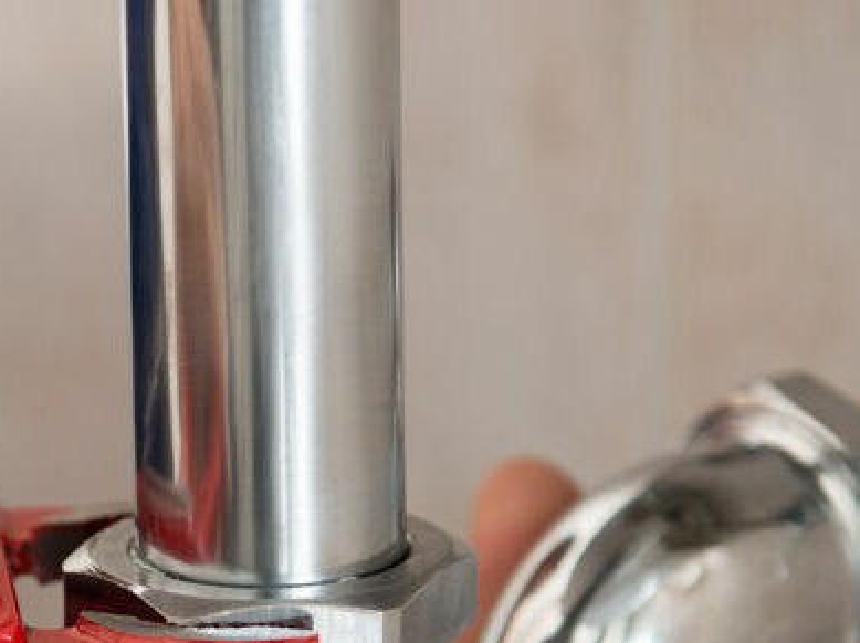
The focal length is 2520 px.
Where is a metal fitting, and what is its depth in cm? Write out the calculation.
Position in the image: (334, 610)
Edges: (69, 584), (472, 615)
Size in pixels = √((472 − 69)² + (615 − 584)²) = 404 px
Real size ≈ 4.8 cm
Distance = focal length × real size / size in pixels = 2520 × 4.8 / 404 = 29.9 cm
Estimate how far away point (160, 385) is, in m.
0.303
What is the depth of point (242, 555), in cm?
30.1
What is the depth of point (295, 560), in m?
0.300
